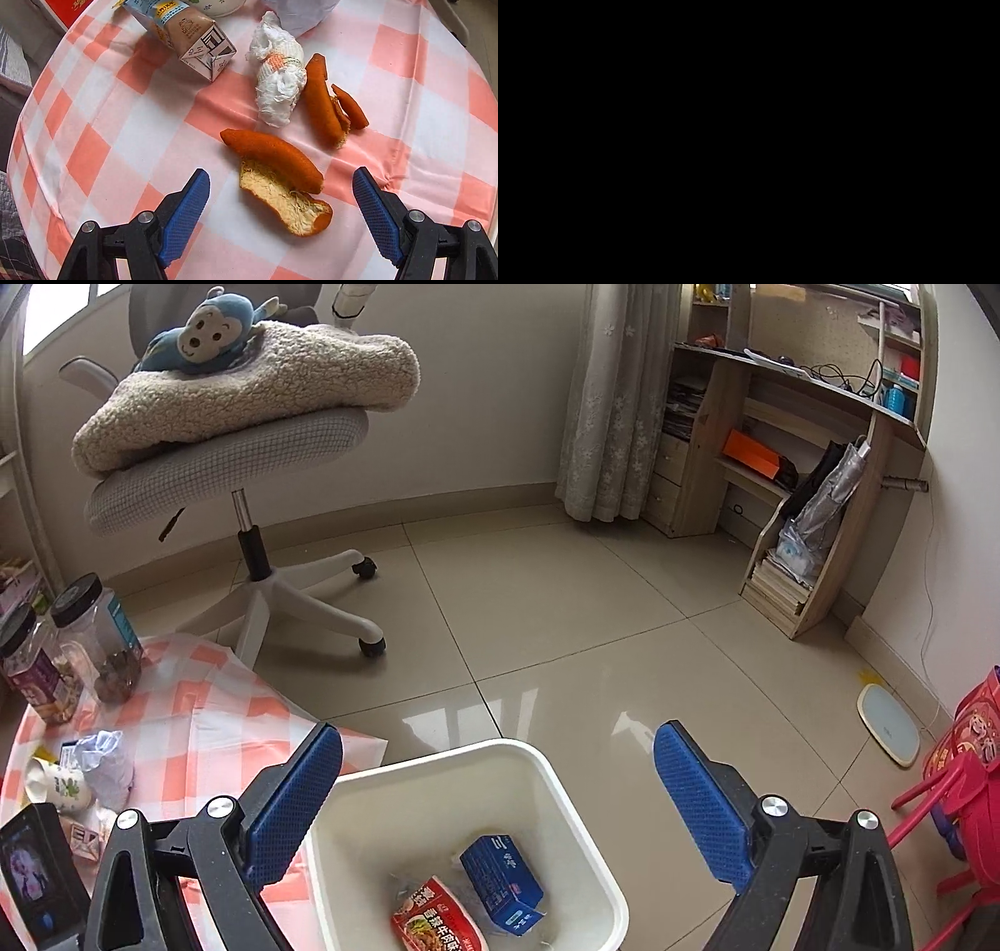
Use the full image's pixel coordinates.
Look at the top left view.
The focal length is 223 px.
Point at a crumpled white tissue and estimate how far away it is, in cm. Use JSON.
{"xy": [279, 77], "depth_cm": 13.6}
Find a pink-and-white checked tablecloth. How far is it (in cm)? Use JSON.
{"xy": [411, 77], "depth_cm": 16.3}
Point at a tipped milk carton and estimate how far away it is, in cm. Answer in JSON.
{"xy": [185, 34], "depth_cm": 12.6}
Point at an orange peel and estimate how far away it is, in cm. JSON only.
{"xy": [282, 182], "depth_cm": 13.6}
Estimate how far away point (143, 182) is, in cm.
14.1
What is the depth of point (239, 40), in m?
0.187
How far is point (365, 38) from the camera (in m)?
0.182
